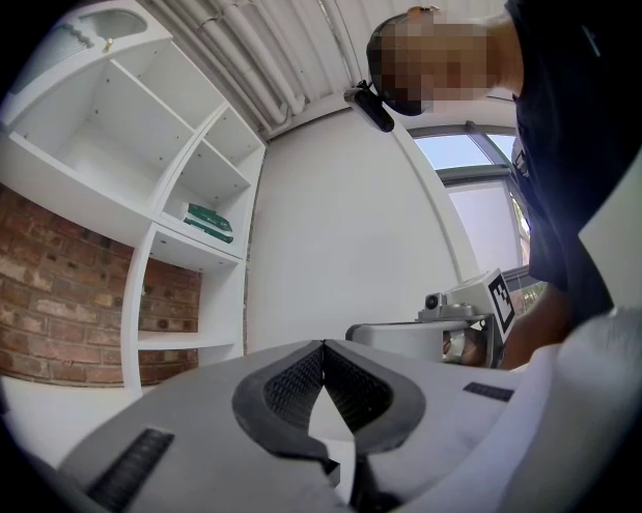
<question>How far does the green packet at pixel (212, 219) sit from the plain white wall at pixel (332, 233)? Give it in mm. Number only.</question>
<answer>574</answer>
<question>Estimate how far from the lens the green packet at pixel (212, 219) is. Give it in mm. Number only.</question>
<answer>432</answer>
<question>Give me the depth of pixel (235, 203). Give it in mm. Number only.</question>
<answer>612</answer>
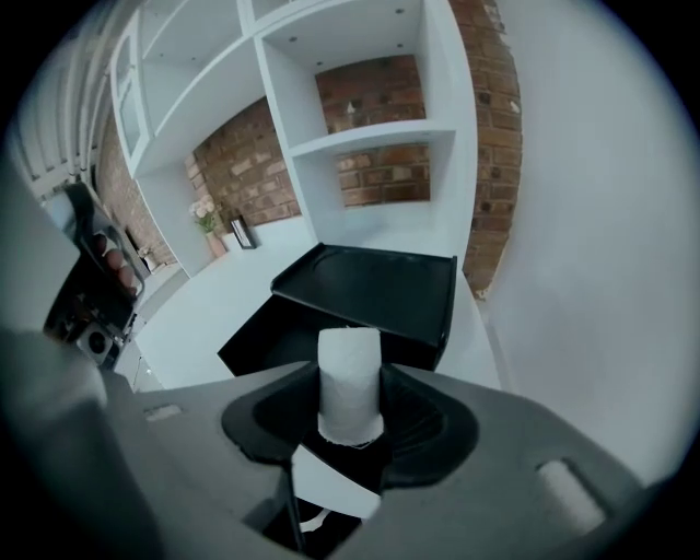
<question>How far does the brick wall at pixel (376, 176) sit from pixel (498, 304)? Give it in mm. Number only.</question>
<answer>627</answer>
<question>Estimate how far from the lens the small white roll at pixel (351, 360) is. Give it in mm. Number only.</question>
<answer>89</answer>
<question>Give me the depth of the open black box at pixel (273, 335). Give it in mm. Number only.</question>
<answer>241</answer>
